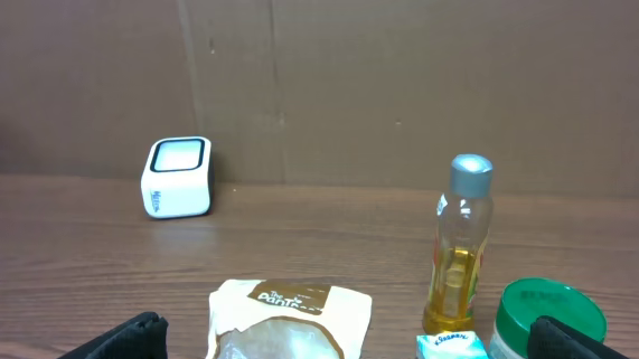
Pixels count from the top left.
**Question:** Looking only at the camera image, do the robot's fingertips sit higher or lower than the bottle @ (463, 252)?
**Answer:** Lower.

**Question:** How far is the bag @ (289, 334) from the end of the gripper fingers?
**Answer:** 8.4 inches.

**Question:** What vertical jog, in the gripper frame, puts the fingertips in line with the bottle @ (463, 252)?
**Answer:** 3.4 inches down.

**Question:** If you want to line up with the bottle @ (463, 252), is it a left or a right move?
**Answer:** Right.

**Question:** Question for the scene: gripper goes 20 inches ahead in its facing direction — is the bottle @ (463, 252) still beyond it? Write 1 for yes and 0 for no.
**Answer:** 0

